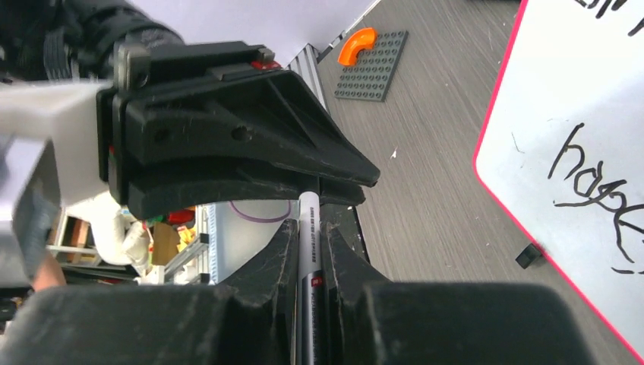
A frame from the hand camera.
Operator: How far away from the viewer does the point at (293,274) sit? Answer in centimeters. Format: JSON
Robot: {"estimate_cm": 10.2}
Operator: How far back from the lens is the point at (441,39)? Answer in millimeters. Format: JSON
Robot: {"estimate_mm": 511}
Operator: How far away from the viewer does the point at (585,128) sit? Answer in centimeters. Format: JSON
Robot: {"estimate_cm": 24.0}
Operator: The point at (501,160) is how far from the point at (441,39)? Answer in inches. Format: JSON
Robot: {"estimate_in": 10.4}
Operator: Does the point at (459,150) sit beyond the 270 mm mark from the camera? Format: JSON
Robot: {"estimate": true}
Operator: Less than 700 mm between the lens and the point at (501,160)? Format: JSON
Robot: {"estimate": true}
